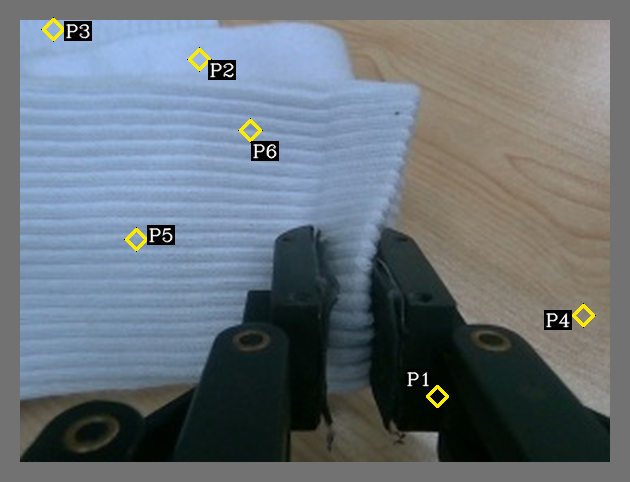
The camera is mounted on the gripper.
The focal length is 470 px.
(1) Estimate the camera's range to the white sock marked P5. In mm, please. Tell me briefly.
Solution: Approximately 100 millimetres.
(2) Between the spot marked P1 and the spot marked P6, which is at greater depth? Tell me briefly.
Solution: The farther one is the spot marked P6.
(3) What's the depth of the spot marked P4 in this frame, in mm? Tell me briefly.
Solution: About 116 millimetres from the camera.
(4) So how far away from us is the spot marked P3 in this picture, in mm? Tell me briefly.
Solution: Looks like 153 millimetres.
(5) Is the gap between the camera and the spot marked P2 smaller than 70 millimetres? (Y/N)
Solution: N
